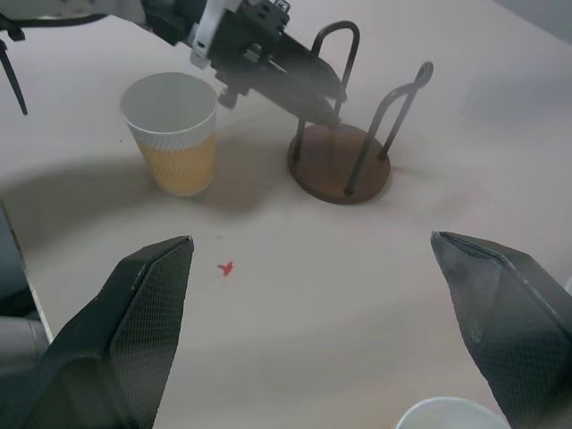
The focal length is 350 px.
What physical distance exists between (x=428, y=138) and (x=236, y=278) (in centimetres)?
27.3

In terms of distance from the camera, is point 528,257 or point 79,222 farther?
point 79,222

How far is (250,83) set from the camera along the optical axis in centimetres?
26.8

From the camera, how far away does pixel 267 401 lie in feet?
0.800

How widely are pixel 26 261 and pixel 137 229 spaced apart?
0.089 metres

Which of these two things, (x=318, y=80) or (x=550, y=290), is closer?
(x=550, y=290)

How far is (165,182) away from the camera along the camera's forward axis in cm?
31.4

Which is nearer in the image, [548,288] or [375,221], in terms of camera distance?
[548,288]

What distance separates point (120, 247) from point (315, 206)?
177 mm

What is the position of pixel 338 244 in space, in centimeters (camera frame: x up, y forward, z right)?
(-2.7, 31.7, 5.1)

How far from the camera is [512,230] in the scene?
349mm

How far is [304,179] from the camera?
0.344 meters

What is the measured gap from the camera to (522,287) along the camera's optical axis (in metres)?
0.067

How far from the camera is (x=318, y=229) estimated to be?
0.324 m

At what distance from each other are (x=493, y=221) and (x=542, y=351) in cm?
33.5

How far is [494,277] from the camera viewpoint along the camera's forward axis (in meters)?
0.074

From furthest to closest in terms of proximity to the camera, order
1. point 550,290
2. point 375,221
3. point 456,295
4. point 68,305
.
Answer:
point 375,221
point 68,305
point 456,295
point 550,290

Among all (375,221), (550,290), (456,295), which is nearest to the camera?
(550,290)

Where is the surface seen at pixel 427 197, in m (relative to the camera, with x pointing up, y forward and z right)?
(0.016, 0.358, 0.148)

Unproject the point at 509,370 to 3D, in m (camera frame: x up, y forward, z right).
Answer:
(-0.031, 0.070, 0.046)

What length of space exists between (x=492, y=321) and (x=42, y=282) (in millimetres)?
312

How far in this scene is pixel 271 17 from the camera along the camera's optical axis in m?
0.246
